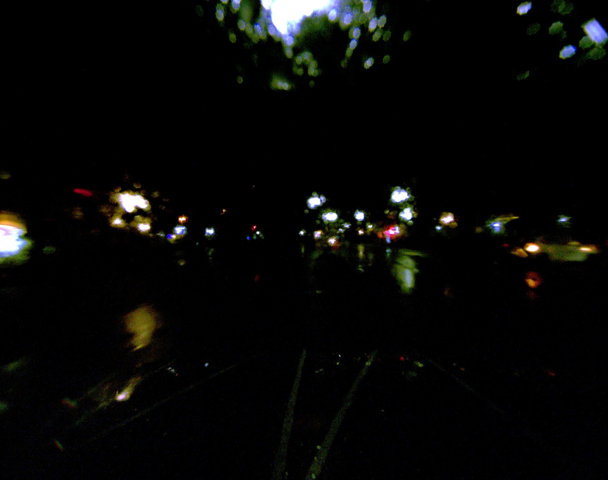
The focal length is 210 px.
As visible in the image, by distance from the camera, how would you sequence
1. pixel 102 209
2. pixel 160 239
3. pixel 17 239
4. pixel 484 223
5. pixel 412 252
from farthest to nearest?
pixel 484 223
pixel 160 239
pixel 102 209
pixel 412 252
pixel 17 239

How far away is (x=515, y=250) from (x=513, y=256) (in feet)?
0.94

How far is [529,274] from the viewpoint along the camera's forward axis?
27.5 feet

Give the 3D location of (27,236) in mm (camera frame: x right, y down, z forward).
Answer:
(-9657, -215, 7425)

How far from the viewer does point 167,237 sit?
33.8 meters

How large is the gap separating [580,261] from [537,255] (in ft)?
6.71

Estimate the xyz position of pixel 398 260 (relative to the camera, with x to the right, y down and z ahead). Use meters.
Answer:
(5.93, 1.16, 13.52)

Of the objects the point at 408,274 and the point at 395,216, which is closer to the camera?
the point at 408,274

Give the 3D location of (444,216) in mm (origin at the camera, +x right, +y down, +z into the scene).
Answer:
(9878, -1830, 15164)

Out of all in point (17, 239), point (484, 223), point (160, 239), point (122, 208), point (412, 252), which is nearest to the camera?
point (17, 239)

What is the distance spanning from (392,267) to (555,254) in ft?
24.9

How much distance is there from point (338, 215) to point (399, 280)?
29.8ft

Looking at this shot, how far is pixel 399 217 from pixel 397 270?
6193cm

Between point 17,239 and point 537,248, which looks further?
point 537,248

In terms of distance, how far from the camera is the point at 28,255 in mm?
7397

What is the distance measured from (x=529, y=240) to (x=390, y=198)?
209 feet

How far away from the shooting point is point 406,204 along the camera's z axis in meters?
58.8

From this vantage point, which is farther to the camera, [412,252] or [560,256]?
[412,252]

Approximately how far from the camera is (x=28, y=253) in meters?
7.39

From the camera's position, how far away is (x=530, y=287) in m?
10.3

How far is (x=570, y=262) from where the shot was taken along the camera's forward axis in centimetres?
1029

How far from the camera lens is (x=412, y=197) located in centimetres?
6349

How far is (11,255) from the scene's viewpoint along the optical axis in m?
7.41
